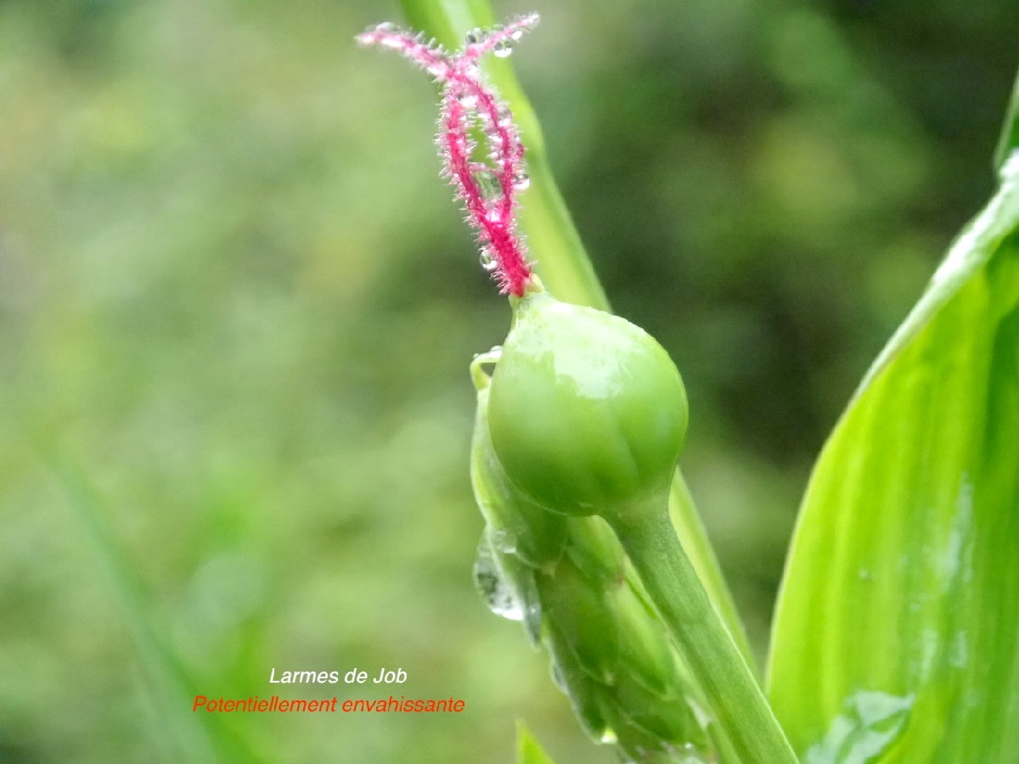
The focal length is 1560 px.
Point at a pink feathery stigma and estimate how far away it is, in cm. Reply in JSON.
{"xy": [459, 146], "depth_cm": 6.4}
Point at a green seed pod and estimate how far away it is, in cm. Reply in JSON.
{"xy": [586, 409], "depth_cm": 5.6}
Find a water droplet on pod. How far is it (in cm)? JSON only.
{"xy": [495, 587], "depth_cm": 7.2}
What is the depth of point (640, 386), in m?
0.057
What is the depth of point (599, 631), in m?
0.065
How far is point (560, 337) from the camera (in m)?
0.057
